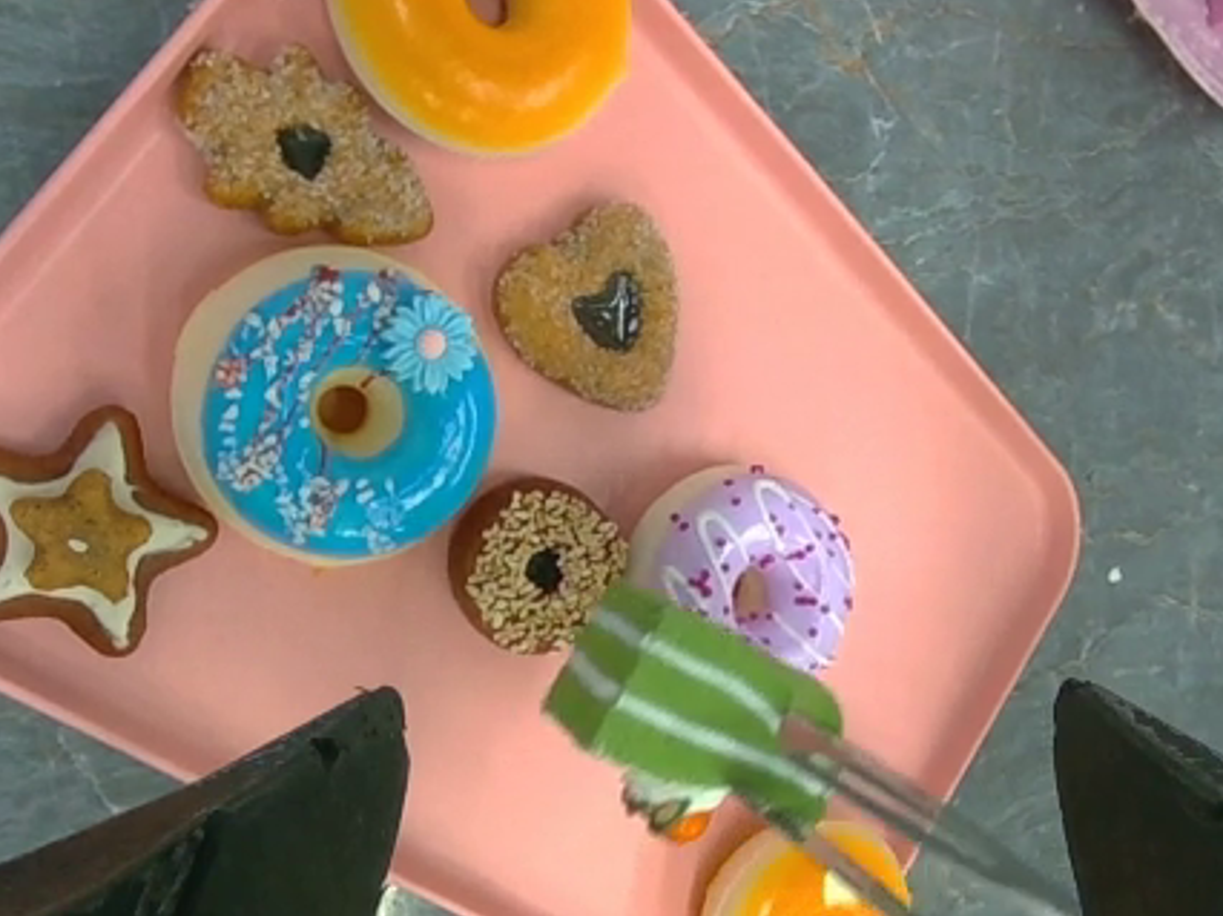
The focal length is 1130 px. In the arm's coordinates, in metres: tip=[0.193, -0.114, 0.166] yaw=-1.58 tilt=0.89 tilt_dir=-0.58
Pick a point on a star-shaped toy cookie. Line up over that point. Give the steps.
Star-shaped toy cookie: pixel (76, 524)
Spot straight below the gripper: (386, 570)
Gap right in the image ≈ -0.066 m
Gap up in the image ≈ 0.017 m
Image right, in the arm's axes = (cos(yaw), sin(yaw)) = (cos(-1.58), sin(-1.58)) = (-0.009, -1.000)
Image up, in the arm's axes = (-sin(yaw), cos(yaw)) = (1.000, -0.009)
Move = gap right * image right + gap up * image up = -0.066 * (-0.009, -1.000) + 0.017 * (1.000, -0.009) = (0.018, 0.066) m
Target = tip + move = (0.193, -0.114) + (0.018, 0.066) = (0.211, -0.048) m
Length of the move = sqrt(0.018^2 + 0.066^2) = 0.068 m
Lined up before moving (within 0.02 m)? 0.068 >= 0.02, so no
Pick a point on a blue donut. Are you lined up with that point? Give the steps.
Blue donut: pixel (331, 495)
Spot straight below the gripper: (386, 570)
Gap right in the image ≈ -0.019 m
Gap up in the image ≈ 0.022 m
Image right, in the arm's axes = (cos(yaw), sin(yaw)) = (cos(-1.58), sin(-1.58)) = (-0.009, -1.000)
Image up, in the arm's axes = (-sin(yaw), cos(yaw)) = (1.000, -0.009)
Move = gap right * image right + gap up * image up = -0.019 * (-0.009, -1.000) + 0.022 * (1.000, -0.009) = (0.022, 0.019) m
Target = tip + move = (0.193, -0.114) + (0.022, 0.019) = (0.215, -0.095) m
Length of the move = sqrt(0.022^2 + 0.019^2) = 0.029 m
Lined up (within 0.02 m)? 0.029 >= 0.02, so no
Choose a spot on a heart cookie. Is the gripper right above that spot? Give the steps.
Heart cookie: pixel (587, 305)
Spot straight below the gripper: (386, 570)
Gap right in the image ≈ 0.050 m
Gap up in the image ≈ 0.065 m
Image right, in the arm's axes = (cos(yaw), sin(yaw)) = (cos(-1.58), sin(-1.58)) = (-0.009, -1.000)
Image up, in the arm's axes = (-sin(yaw), cos(yaw)) = (1.000, -0.009)
Move = gap right * image right + gap up * image up = 0.050 * (-0.009, -1.000) + 0.065 * (1.000, -0.009) = (0.065, -0.051) m
Target = tip + move = (0.193, -0.114) + (0.065, -0.051) = (0.258, -0.165) m
Length of the move = sqrt(0.065^2 + (-0.051)^2) = 0.083 m
Lined up (within 0.02 m)? 0.083 >= 0.02, so no
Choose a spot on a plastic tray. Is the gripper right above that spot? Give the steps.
Plastic tray: pixel (816, 366)
Spot straight below the gripper: (386, 570)
Gap right in the image ≈ 0.133 m
Gap up in the image ≈ 0.051 m
Image right, in the arm's axes = (cos(yaw), sin(yaw)) = (cos(-1.58), sin(-1.58)) = (-0.009, -1.000)
Image up, in the arm's axes = (-sin(yaw), cos(yaw)) = (1.000, -0.009)
Move = gap right * image right + gap up * image up = 0.133 * (-0.009, -1.000) + 0.051 * (1.000, -0.009) = (0.050, -0.133) m
Target = tip + move = (0.193, -0.114) + (0.050, -0.133) = (0.243, -0.247) m
Length of the move = sqrt(0.050^2 + (-0.133)^2) = 0.142 m
Lined up (within 0.02 m)? 0.142 >= 0.02, so no
